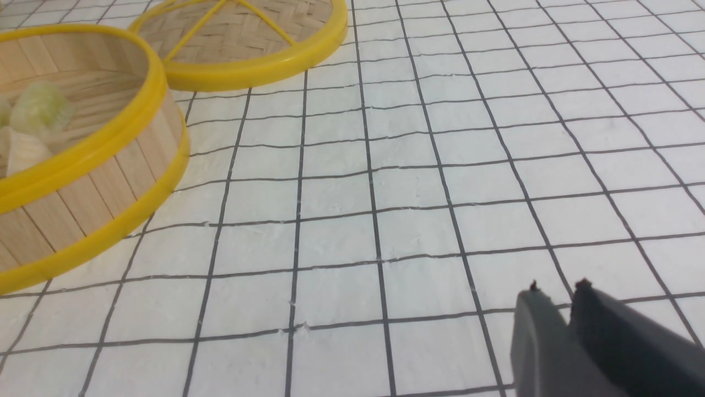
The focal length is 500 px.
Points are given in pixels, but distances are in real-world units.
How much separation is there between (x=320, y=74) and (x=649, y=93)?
270 mm

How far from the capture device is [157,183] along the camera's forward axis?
0.330m

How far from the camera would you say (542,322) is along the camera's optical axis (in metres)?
0.094

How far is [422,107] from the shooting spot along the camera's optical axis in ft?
1.314

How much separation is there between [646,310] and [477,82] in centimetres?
23.7

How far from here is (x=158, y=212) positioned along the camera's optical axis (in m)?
0.330

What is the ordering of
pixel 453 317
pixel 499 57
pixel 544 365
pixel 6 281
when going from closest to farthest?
pixel 544 365 → pixel 453 317 → pixel 6 281 → pixel 499 57

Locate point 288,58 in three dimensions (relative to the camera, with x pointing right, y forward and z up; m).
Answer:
(-0.067, 0.448, 0.133)

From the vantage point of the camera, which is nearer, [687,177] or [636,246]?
[636,246]

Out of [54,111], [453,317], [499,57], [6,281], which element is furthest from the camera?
[499,57]

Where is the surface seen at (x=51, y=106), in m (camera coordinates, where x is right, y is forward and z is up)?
(-0.224, 0.361, 0.073)

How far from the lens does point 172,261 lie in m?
0.297

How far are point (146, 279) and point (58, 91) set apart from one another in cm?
18.4

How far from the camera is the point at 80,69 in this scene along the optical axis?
1.397 ft

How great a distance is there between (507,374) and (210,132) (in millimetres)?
284

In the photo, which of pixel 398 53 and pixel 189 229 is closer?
pixel 189 229

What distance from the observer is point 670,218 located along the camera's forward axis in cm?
29.4

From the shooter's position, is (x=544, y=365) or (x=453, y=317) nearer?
(x=544, y=365)

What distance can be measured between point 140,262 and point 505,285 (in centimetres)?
21.1

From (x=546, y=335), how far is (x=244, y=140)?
1.068 ft

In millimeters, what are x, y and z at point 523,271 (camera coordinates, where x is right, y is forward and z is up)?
(88, 274, -35)

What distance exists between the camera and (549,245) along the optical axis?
0.285 meters

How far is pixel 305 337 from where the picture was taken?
25.3cm
